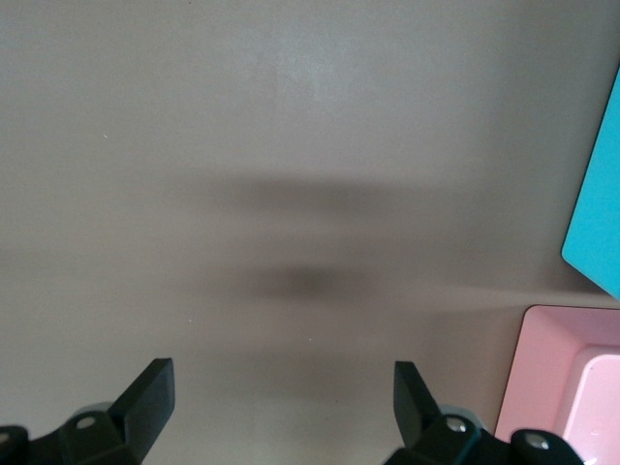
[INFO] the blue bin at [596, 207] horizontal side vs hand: Right
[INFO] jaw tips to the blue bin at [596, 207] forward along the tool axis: 6 inches
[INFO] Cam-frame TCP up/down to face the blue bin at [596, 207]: Up
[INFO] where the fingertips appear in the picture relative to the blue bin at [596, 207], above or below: Below
